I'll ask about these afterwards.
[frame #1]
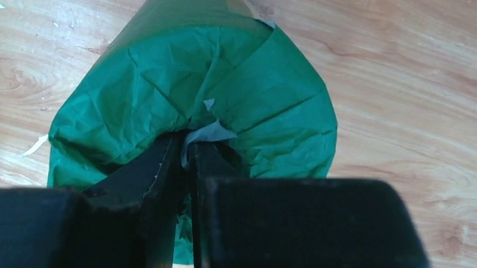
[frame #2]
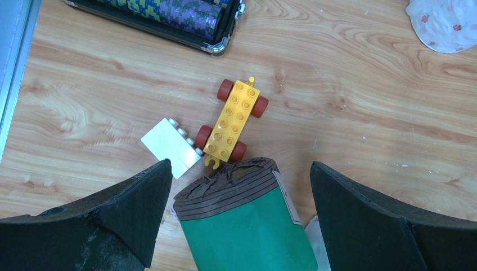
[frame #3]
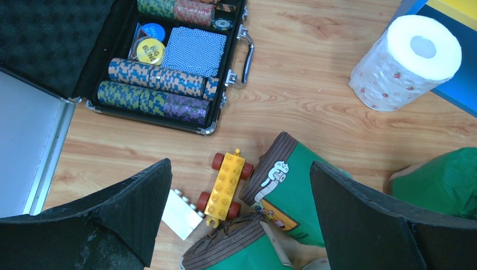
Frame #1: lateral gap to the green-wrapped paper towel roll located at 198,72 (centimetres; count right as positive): +0.6
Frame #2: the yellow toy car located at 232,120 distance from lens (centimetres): 29.3
